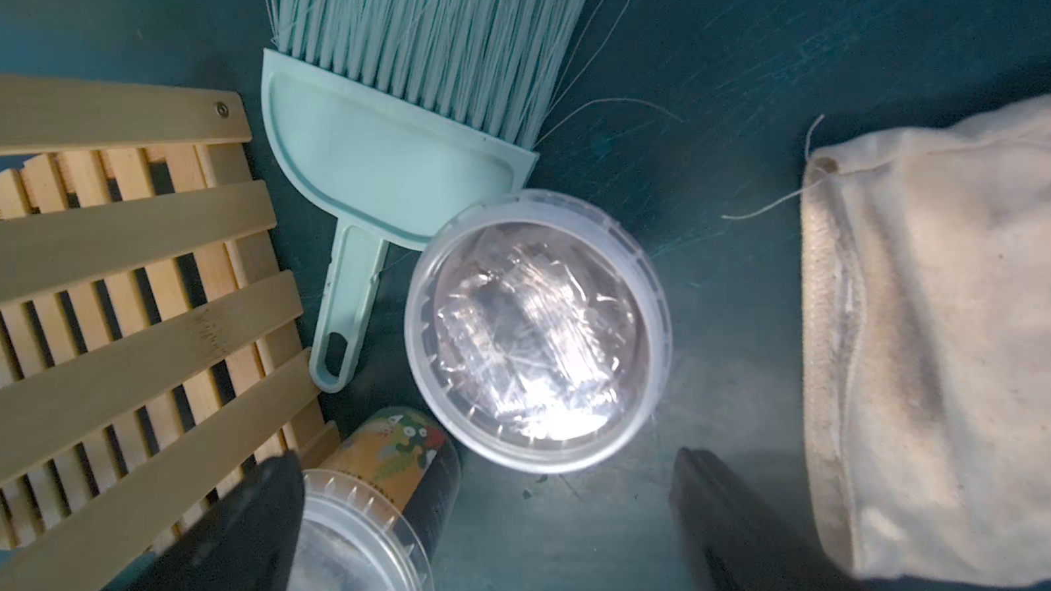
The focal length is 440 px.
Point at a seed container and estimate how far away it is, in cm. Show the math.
Location: (537, 331)
Endpoints: (480, 204), (596, 463)
Size in the image = √((596 − 480)² + (463 − 204)²) = 284 px
Actual size ≈ 6.9 cm
Distance = focal length × actual size / size in the image = 440 × 6.9 / 284 = 10.7 cm
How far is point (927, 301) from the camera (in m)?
0.132
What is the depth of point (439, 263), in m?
0.115
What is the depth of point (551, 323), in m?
0.113
